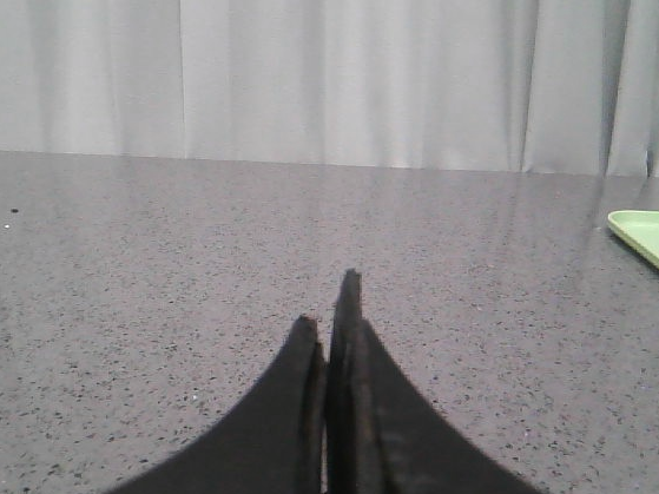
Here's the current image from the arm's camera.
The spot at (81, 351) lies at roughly 31.5 centimeters from the camera.
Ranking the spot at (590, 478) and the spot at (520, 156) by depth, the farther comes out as the spot at (520, 156).
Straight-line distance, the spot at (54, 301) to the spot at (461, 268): 28.2 centimeters.
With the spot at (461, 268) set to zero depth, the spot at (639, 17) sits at 24.4 centimeters.
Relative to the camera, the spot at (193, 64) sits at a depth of 71.8 centimeters.
